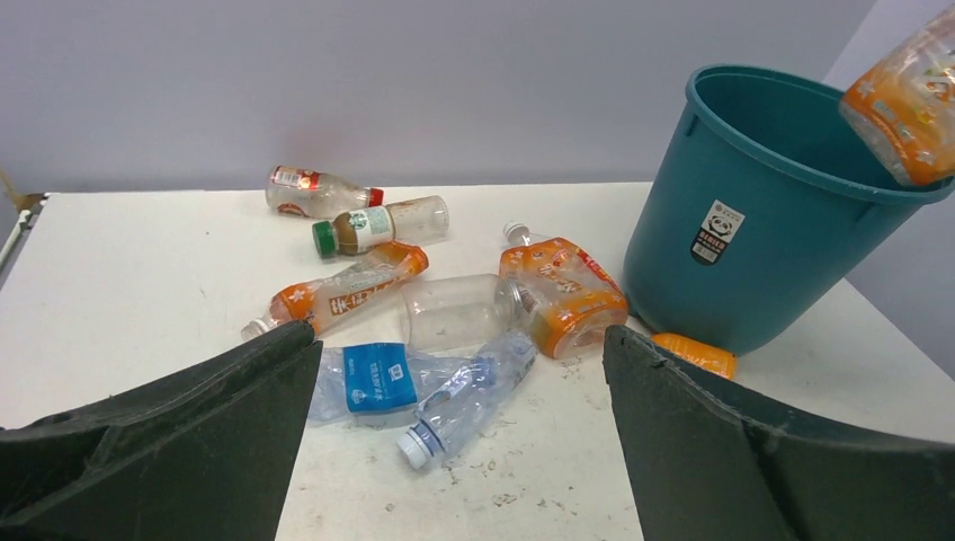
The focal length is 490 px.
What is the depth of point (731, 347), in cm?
54.9
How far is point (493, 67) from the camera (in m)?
0.646
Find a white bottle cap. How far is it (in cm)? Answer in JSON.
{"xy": [409, 442], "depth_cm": 42.2}
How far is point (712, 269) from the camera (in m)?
0.484
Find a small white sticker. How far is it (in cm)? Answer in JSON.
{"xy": [721, 224], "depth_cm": 45.3}
